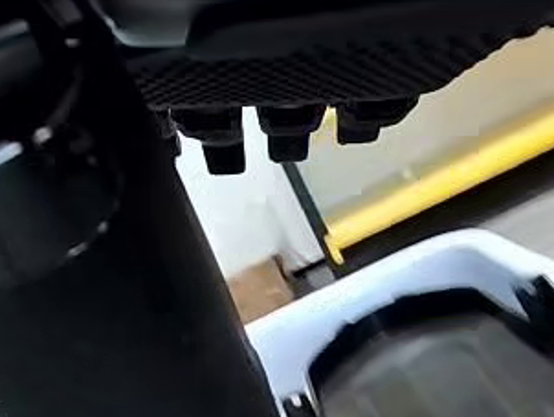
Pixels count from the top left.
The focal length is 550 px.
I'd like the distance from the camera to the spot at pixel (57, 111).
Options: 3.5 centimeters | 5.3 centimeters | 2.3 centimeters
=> 5.3 centimeters
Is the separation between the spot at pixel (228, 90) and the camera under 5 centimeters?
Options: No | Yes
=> No
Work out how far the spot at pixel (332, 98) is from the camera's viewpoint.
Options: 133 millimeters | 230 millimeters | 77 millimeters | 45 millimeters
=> 77 millimeters
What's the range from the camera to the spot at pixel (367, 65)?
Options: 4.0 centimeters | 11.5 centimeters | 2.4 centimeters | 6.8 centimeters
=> 6.8 centimeters
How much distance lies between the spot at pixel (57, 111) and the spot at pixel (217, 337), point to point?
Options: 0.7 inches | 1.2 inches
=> 1.2 inches
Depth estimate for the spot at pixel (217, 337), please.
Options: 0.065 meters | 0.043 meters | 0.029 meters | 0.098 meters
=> 0.065 meters
